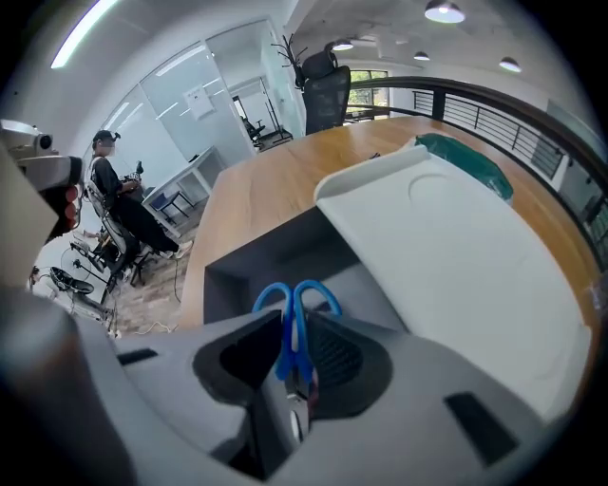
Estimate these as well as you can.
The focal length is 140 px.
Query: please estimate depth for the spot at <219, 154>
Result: 2.02 m
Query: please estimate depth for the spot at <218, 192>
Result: 0.39 m
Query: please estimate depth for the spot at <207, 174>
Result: 2.18 m
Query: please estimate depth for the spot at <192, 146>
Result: 1.76 m
